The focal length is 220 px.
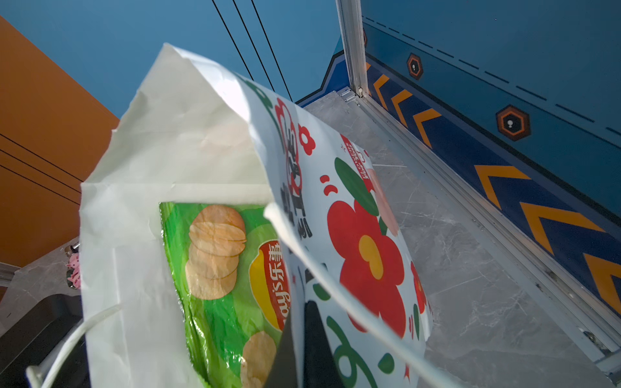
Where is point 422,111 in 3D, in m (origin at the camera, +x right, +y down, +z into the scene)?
(0.246, -0.149, 0.450)

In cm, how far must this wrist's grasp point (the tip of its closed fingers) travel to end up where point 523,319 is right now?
33.0

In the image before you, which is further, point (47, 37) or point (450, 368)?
point (47, 37)

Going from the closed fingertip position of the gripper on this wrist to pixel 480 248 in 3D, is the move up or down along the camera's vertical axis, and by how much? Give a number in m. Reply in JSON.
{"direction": "down", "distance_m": 0.031}

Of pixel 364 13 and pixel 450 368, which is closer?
pixel 450 368

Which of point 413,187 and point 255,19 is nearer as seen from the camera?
point 413,187

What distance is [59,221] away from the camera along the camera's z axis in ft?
2.084

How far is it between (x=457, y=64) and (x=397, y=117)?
0.233 metres

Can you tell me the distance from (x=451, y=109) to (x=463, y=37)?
10.9 cm

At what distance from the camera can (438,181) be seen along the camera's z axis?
1.353 ft

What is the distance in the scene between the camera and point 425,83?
0.404 meters

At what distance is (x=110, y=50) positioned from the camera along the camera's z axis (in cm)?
43.6

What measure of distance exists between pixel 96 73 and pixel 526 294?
0.812m

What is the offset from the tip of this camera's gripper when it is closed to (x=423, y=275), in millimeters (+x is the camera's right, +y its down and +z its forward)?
(178, 70, 225)

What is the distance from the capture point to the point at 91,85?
1.518 ft

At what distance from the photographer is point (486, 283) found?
0.290 meters

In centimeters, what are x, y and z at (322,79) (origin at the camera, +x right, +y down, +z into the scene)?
(5.7, -29.1, 62.5)

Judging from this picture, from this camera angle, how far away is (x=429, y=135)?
1.528ft

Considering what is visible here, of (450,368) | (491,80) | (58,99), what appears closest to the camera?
(450,368)

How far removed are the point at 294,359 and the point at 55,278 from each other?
87.4 centimetres

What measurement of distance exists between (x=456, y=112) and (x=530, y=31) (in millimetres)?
148

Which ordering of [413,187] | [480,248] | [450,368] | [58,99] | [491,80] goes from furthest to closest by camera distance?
[58,99]
[413,187]
[480,248]
[491,80]
[450,368]

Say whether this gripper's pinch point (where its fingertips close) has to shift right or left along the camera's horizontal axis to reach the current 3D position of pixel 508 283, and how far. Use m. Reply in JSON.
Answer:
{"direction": "right", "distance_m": 0.268}

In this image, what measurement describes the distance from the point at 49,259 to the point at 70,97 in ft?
1.636

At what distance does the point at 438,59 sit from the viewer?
35.2 centimetres

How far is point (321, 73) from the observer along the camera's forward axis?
61.4 cm

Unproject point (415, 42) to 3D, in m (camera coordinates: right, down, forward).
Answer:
(0.198, -0.240, 0.385)
